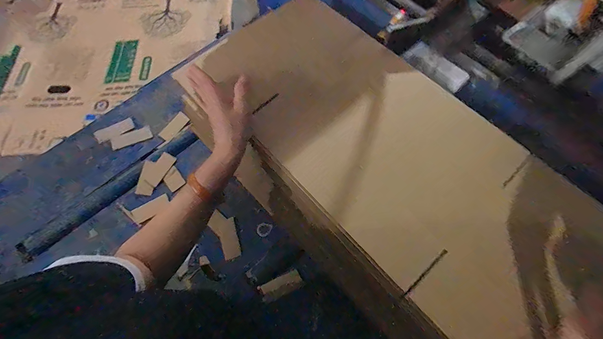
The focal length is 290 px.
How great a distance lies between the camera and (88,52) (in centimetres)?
140.7

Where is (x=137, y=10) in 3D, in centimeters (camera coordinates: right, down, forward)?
(-82.9, -80.7, 142.3)

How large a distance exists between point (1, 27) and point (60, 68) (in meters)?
0.237

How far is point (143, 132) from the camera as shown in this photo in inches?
26.09

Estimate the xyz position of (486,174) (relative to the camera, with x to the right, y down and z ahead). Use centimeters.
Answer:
(26.4, 0.7, 41.2)

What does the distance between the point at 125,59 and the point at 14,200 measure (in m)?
1.007

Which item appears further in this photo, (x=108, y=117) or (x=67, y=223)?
(x=108, y=117)

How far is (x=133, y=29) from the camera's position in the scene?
1433 mm

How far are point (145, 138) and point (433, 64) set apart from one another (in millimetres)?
621

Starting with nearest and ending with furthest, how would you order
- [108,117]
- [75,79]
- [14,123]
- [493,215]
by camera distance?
[493,215], [108,117], [14,123], [75,79]

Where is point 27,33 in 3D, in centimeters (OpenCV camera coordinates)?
(-123.8, -61.6, 126.5)

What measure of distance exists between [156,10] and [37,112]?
2.425ft

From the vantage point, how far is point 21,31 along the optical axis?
1247mm

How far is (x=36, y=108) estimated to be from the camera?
128.1 cm

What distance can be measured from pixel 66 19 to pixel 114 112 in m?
1.102

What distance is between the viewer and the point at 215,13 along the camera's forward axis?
1522mm

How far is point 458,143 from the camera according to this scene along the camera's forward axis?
0.442 metres

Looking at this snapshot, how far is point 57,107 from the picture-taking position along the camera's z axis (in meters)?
1.296

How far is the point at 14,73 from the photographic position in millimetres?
1264

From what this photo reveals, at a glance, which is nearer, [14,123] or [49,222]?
[49,222]

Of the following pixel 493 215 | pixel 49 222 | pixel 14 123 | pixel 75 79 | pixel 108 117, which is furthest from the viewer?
pixel 75 79

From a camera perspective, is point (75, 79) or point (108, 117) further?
point (75, 79)

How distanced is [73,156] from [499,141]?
2.709 feet
